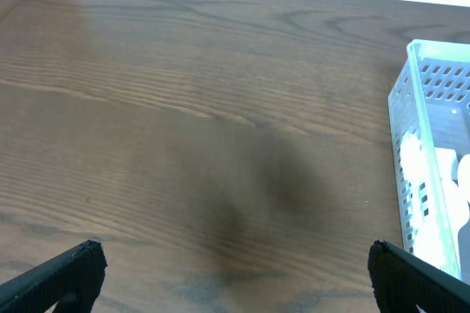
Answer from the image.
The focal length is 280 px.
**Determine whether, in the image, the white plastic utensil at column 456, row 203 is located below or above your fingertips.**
Above

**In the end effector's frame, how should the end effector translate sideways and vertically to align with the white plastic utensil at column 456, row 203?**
0.254 m to the right / 0.116 m down

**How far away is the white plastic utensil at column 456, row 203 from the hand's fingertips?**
About 0.339 m

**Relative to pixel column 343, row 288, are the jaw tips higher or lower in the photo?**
Higher

